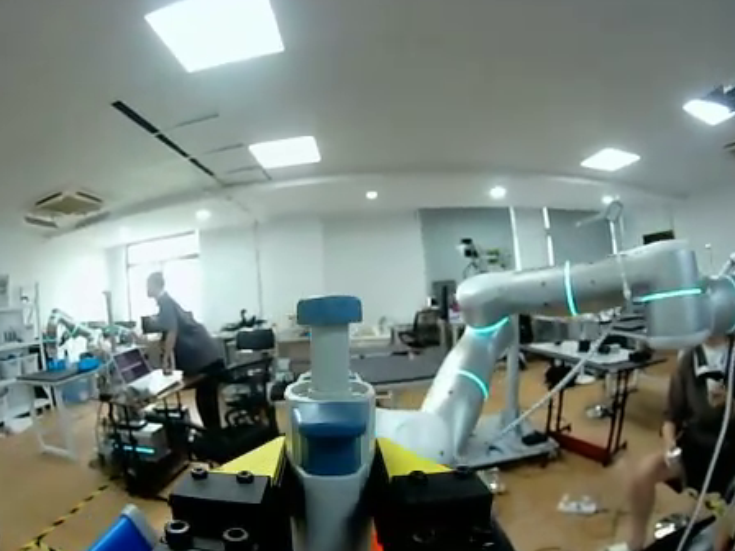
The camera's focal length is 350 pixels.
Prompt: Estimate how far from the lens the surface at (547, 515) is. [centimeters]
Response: That's 138.4 centimeters.

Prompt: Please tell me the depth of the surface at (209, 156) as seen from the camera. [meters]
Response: About 2.921 meters from the camera.

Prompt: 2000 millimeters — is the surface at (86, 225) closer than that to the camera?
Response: No

